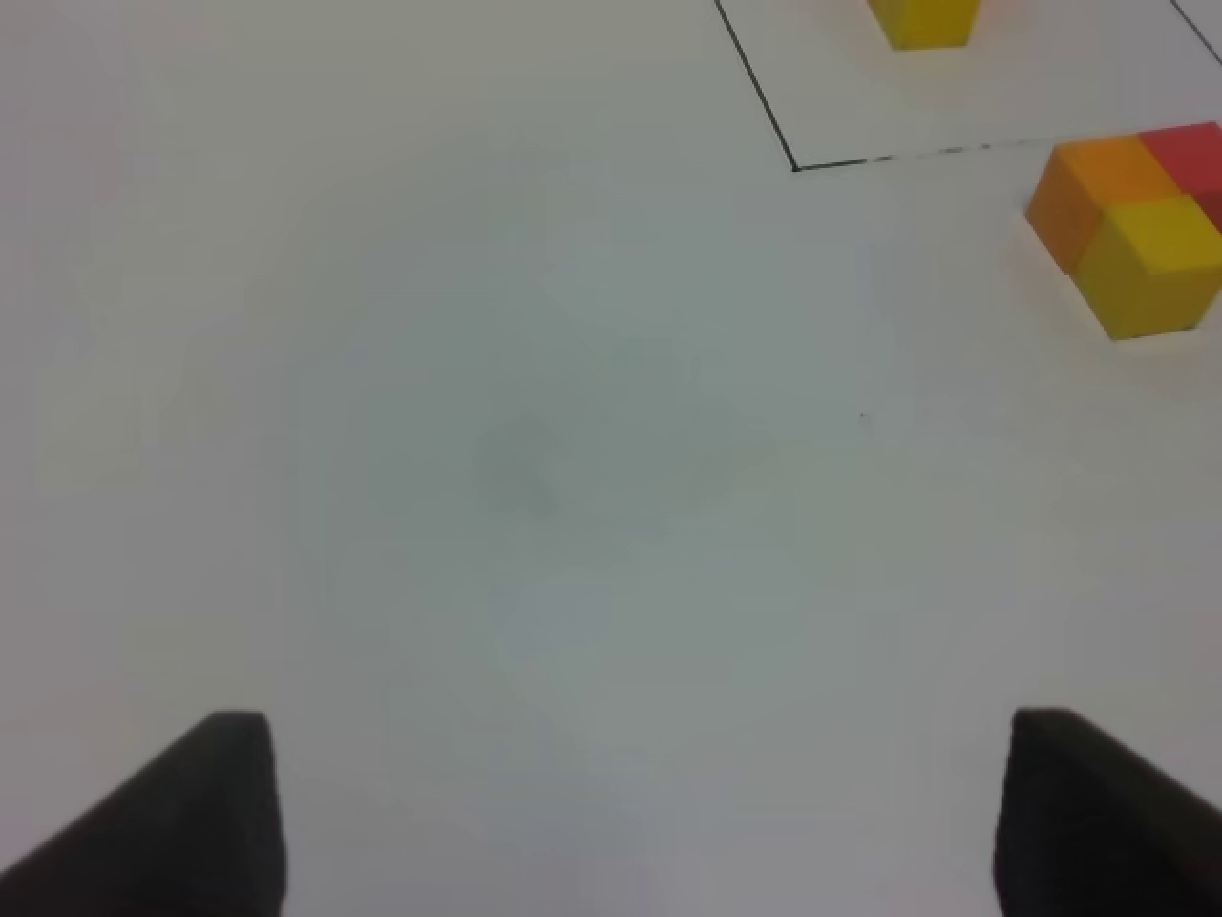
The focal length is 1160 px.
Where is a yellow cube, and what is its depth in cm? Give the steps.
Pixel: (1148, 276)
Endpoints: (1140, 203), (1158, 332)
Size in pixels = √((1158 - 1140)² + (332 - 203)²) = 130 px
True size ≈ 5.1 cm
Depth = focal length × true size / size in pixels = 1160 × 5.1 / 130 = 45.5 cm
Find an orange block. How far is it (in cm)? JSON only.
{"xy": [1093, 176], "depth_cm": 47.0}
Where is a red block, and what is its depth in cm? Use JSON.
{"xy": [1186, 151], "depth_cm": 47.8}
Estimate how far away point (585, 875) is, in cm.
34.4
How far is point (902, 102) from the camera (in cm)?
55.6
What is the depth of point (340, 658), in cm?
38.6
